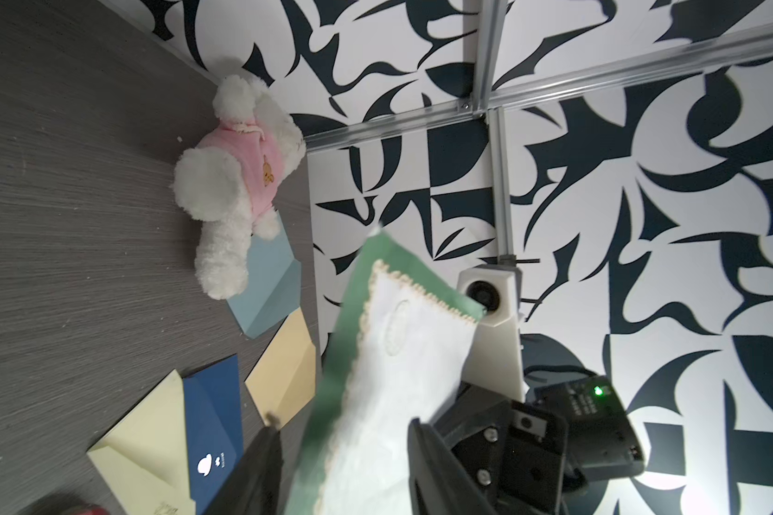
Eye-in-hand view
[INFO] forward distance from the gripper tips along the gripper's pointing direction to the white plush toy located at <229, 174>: 25.4 cm
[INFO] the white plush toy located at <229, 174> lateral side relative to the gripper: Left
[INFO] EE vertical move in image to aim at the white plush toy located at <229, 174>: Up
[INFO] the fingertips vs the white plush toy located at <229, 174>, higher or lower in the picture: Lower
